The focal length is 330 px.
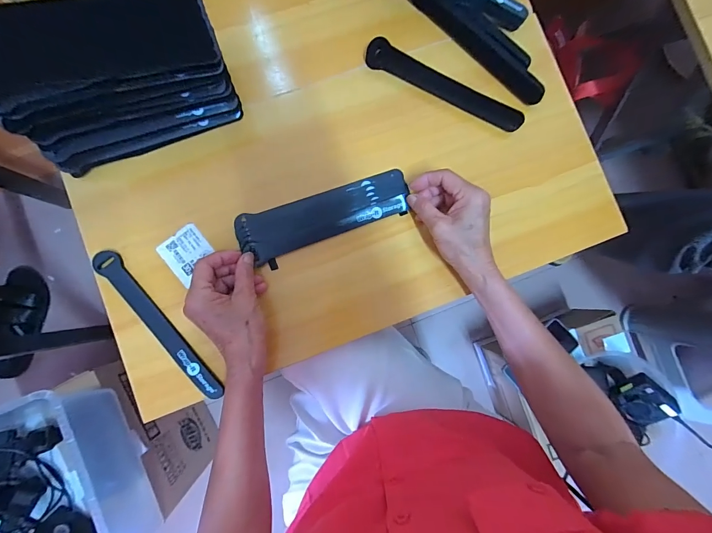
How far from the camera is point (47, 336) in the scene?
881 millimetres

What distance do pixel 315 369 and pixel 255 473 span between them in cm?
12.1

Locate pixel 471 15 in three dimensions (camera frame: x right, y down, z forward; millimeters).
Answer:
(136, -295, 393)

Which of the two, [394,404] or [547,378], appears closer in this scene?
[547,378]

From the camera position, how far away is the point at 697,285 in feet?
2.871

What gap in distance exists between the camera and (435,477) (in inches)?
12.64

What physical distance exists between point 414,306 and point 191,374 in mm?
255

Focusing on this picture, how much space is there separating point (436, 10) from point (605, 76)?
23.82 inches

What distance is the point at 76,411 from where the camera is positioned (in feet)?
1.755

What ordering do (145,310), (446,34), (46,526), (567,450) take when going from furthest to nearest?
(46,526) > (446,34) > (145,310) > (567,450)

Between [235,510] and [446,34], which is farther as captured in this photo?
[446,34]

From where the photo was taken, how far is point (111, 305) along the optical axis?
0.362 m

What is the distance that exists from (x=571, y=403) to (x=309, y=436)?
12.54 inches

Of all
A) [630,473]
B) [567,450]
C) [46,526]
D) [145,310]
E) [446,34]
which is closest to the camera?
[630,473]

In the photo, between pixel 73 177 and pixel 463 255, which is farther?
pixel 73 177

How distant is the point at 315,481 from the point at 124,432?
370mm

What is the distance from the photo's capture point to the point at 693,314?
902 millimetres

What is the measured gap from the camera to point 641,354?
90.4cm

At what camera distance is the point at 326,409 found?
0.432 meters

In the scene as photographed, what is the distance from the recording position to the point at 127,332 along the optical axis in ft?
1.208

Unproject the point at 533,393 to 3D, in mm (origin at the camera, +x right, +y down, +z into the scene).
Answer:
(180, 129, 340)

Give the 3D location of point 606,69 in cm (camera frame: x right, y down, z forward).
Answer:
(56.9, -44.8, 75.9)

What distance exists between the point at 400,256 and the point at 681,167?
3.322 ft
